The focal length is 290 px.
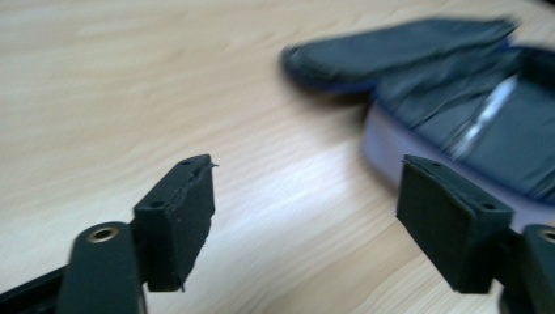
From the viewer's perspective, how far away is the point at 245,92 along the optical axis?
8.94 inches

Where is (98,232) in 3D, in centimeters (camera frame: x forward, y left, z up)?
(6.6, 4.2, -1.8)

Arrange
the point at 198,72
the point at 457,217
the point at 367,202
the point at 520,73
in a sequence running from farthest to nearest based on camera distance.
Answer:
the point at 520,73
the point at 198,72
the point at 367,202
the point at 457,217

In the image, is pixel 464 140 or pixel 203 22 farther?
pixel 203 22

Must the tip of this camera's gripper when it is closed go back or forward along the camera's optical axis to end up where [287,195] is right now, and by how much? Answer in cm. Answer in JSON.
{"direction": "forward", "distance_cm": 5.9}

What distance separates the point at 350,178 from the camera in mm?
187

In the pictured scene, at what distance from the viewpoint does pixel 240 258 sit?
147 millimetres

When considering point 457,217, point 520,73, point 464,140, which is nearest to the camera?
point 457,217

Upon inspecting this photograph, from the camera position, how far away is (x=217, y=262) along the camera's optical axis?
14.4 cm

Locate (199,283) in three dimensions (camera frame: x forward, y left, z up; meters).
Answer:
(0.137, 0.038, -0.061)

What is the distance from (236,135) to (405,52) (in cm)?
15.0

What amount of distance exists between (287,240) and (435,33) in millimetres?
238

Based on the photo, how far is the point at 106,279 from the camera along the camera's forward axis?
0.173ft

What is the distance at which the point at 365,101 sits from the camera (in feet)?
0.78

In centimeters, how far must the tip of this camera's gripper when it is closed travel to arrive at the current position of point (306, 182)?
6.8

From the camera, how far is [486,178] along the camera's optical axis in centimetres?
13.1

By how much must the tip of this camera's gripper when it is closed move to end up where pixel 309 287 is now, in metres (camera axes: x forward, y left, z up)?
(0.029, -0.006, -0.058)

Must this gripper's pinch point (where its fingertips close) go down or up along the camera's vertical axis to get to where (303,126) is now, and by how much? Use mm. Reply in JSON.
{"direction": "up", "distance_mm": 30}

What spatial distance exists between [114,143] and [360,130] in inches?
6.75

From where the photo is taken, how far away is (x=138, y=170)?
170mm

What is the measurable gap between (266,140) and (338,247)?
0.278 ft

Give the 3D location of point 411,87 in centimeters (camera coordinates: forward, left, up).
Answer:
(21.1, -10.0, 5.2)

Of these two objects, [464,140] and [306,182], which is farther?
[464,140]

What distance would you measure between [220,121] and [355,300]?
0.14 metres

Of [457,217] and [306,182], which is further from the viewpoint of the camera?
[306,182]

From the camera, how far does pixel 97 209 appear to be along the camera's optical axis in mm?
152

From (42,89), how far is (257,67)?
16.1cm
